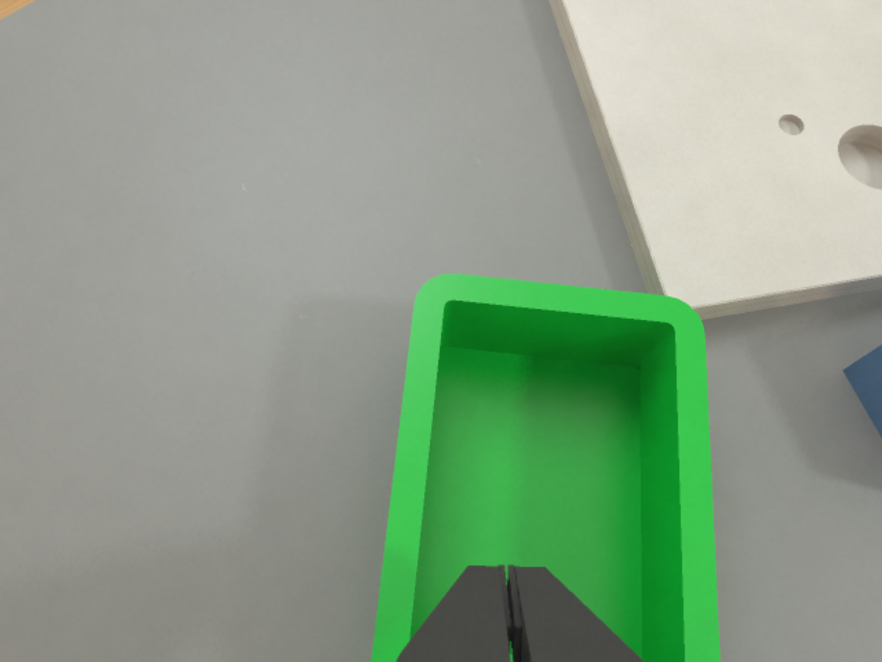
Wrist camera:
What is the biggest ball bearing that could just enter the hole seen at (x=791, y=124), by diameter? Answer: 0.8 centimetres
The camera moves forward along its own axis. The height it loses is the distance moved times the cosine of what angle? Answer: 23 degrees
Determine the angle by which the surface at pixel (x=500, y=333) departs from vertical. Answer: 0 degrees
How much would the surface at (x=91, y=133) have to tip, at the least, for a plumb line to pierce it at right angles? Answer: 0 degrees
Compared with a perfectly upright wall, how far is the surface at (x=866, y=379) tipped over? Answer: 0 degrees
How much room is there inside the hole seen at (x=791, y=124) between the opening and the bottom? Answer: 0.3 centimetres
